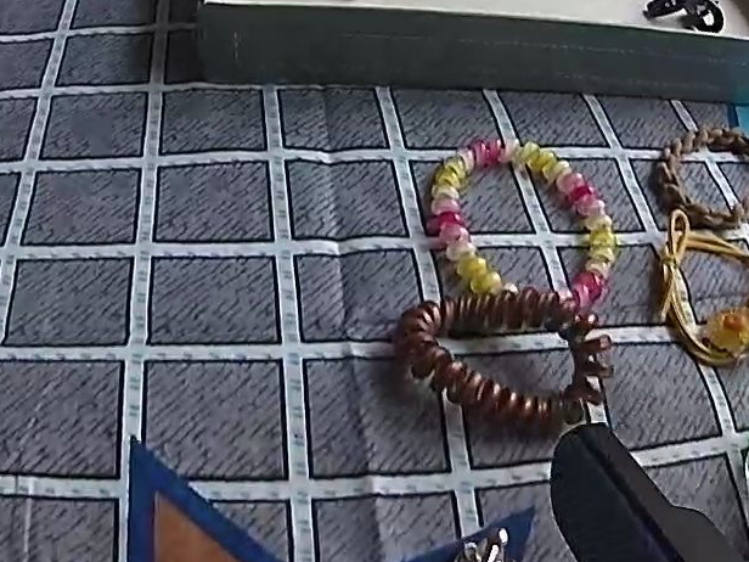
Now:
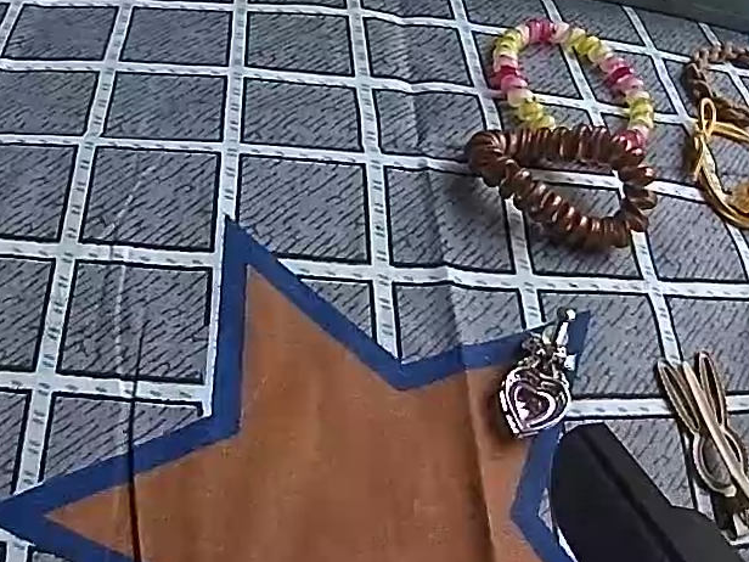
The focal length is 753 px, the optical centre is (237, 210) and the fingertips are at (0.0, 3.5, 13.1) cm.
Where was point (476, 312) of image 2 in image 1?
[403, 524]
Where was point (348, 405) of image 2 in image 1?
out of view
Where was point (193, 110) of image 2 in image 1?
[98, 304]
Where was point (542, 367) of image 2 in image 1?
out of view
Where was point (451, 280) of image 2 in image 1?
[377, 491]
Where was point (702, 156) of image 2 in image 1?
[672, 284]
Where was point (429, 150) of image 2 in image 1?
[356, 330]
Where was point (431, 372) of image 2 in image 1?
out of view
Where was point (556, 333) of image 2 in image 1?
[493, 542]
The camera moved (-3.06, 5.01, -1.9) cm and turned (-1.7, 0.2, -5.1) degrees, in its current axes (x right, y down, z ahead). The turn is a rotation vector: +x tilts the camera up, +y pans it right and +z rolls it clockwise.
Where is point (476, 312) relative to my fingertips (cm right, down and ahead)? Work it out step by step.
Same point in image 1: (403, 524)
Lens distortion: too large to triangulate
Depth ≈ 19.8 cm
Right of the camera ≈ 6.6 cm
Down from the camera ≈ 2.8 cm
From the fingertips = (right, down, depth) − fingertips = (6.6, 2.8, 19.8) − (0.0, 3.5, 13.1) = (6.6, -0.7, 6.7) cm
Between the fingers? no
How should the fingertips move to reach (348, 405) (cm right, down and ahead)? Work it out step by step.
Same point in image 1: out of view, so can't triangulate
Depth ≈ 17.9 cm
Right of the camera ≈ 2.7 cm
Down from the camera ≈ 4.8 cm
From the fingertips = (right, down, depth) − fingertips = (2.7, 4.8, 17.9) − (0.0, 3.5, 13.1) = (2.7, 1.3, 4.8) cm
Between the fingers? no
